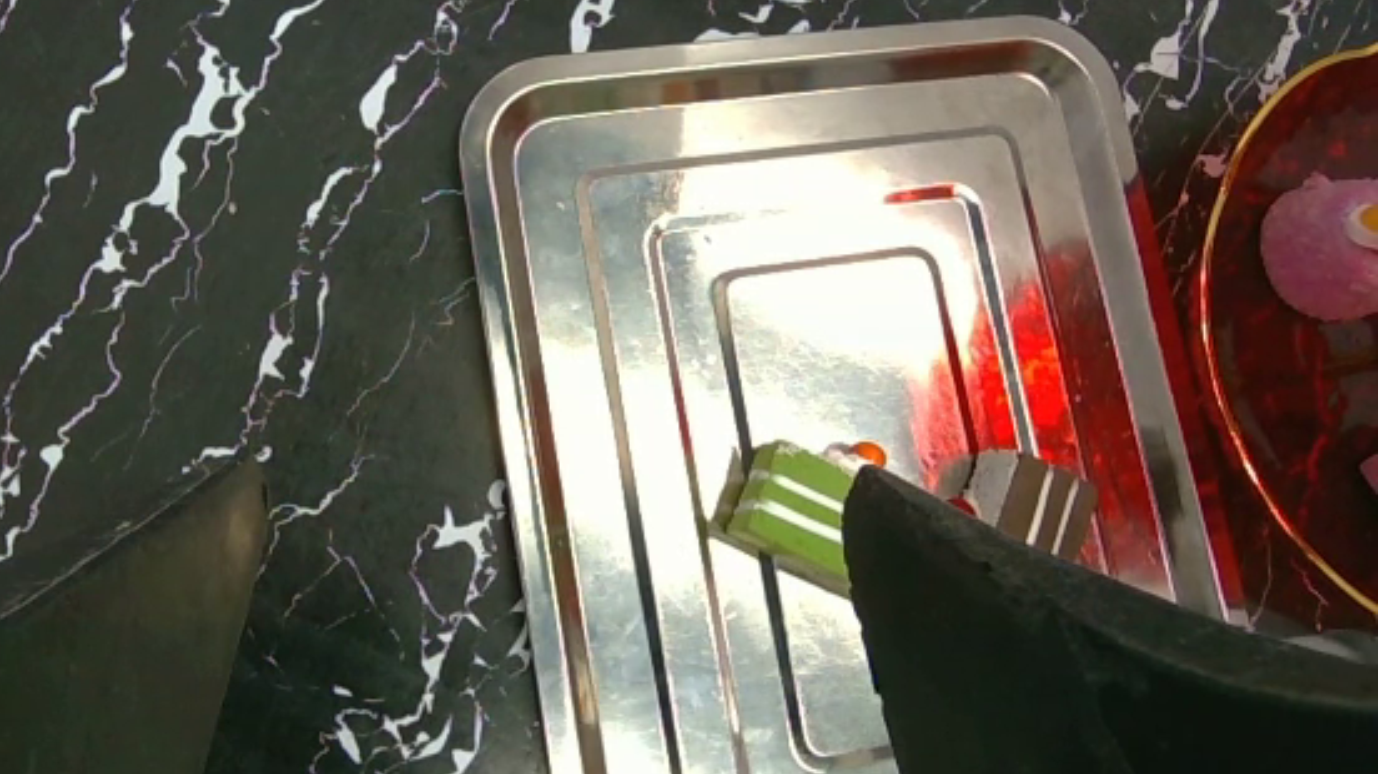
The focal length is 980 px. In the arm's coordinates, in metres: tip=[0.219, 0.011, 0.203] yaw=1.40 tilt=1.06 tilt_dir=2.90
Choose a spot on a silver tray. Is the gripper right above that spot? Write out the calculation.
Silver tray: at (815, 240)
Spot straight below the gripper: (488, 515)
Offset right in the picture ≈ 0.120 m
Offset up in the picture ≈ 0.102 m
Picture right, in the arm's axes = (cos(yaw), sin(yaw)) = (cos(1.40), sin(1.40)) = (0.170, 0.985)
Picture up, in the arm's axes = (-sin(yaw), cos(yaw)) = (-0.985, 0.170)
Move = offset right × picture right + offset up × picture up = 0.120 × (0.170, 0.985) + 0.102 × (-0.985, 0.170) = (-0.080, 0.136) m
Target = tip + move = (0.219, 0.011) + (-0.080, 0.136) = (0.139, 0.147) m
Length of the move = √((-0.080)² + 0.136²) = 0.158 m
Lined up (within 0.02 m)? 0.158 ≥ 0.02, so no
